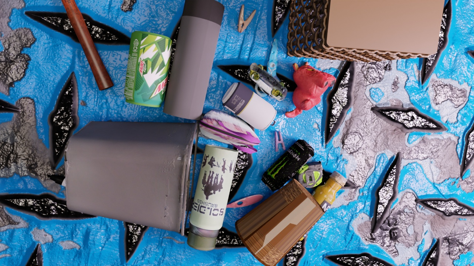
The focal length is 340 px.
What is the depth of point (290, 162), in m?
0.77
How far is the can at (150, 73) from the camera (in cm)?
70.3
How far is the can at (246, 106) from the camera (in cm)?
75.9
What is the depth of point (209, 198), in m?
0.72
